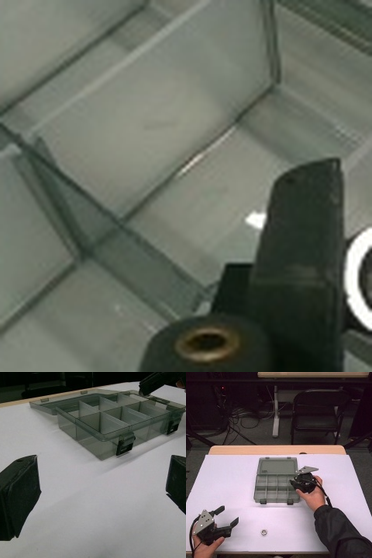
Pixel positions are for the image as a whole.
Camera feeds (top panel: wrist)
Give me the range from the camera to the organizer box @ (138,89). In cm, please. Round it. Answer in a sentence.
The organizer box @ (138,89) sits 16 cm from the camera.

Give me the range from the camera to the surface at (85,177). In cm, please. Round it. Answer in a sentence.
The surface at (85,177) sits 16 cm from the camera.

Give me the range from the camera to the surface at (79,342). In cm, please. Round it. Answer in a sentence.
The surface at (79,342) sits 17 cm from the camera.

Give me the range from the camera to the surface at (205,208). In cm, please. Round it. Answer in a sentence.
The surface at (205,208) sits 18 cm from the camera.

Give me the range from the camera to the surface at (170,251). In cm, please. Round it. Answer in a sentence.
The surface at (170,251) sits 17 cm from the camera.

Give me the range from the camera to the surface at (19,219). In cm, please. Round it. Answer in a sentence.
The surface at (19,219) sits 15 cm from the camera.

